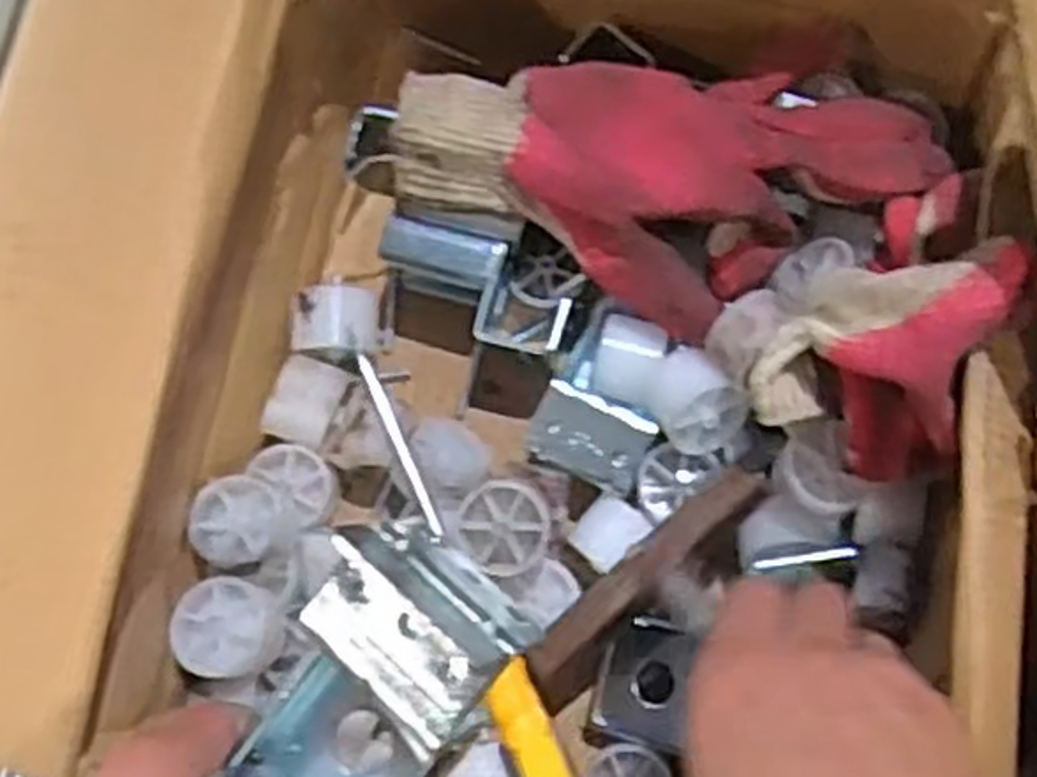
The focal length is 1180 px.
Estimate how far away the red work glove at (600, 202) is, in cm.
44.8
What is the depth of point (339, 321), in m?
0.47
